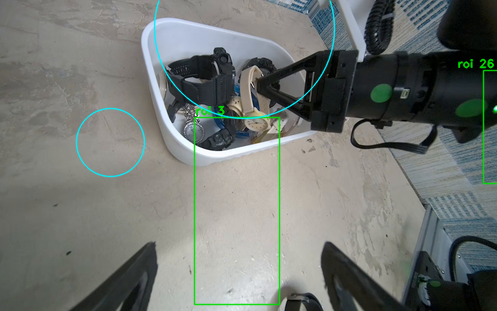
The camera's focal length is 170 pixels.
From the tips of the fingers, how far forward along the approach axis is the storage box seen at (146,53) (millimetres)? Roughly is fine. 122
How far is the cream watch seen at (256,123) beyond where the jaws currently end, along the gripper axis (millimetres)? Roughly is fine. 149
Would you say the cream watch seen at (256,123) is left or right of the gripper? right
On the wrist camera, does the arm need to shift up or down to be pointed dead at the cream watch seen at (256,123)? up
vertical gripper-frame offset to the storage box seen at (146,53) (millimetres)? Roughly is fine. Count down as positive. -90
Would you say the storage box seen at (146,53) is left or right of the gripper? left
